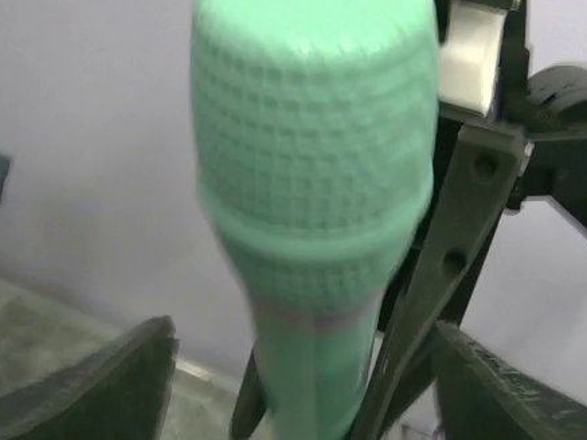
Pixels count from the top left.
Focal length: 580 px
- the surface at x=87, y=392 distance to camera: 3.9 inches
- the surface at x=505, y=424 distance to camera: 3.5 inches
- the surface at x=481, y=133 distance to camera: 7.2 inches
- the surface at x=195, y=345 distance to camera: 30.6 inches
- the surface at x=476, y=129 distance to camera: 7.3 inches
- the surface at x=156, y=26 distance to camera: 23.8 inches
